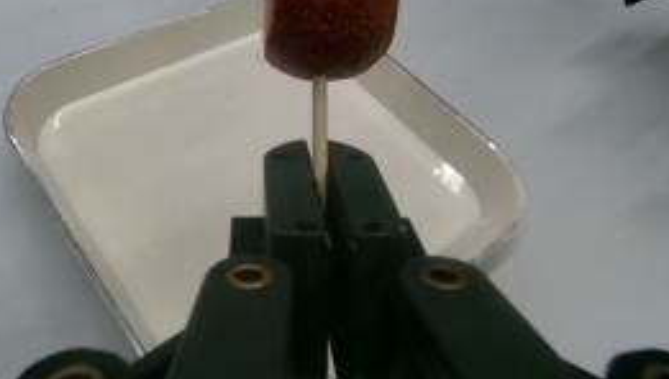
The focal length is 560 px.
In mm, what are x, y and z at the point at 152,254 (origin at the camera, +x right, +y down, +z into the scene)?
(-60, 22, 179)

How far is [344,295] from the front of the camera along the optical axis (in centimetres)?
8.1

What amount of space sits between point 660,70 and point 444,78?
0.125m

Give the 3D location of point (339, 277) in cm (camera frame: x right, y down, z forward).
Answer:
(0.0, 1.3, 8.3)

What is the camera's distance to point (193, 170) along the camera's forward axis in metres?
0.203

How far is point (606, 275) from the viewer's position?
0.223m

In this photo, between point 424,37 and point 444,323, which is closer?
point 444,323

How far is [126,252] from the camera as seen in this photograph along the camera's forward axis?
0.178 meters

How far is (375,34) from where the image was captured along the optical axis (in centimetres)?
9.2

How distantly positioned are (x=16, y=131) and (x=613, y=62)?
290 millimetres

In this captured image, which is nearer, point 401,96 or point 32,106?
point 32,106

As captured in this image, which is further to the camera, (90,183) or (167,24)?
(167,24)

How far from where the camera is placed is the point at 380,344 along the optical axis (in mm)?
80

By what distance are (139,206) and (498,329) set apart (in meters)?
0.151

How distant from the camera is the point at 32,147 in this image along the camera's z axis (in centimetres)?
18.7

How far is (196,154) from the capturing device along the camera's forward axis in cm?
20.7

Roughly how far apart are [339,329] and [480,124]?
19.3cm

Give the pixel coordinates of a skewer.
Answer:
(321,111)
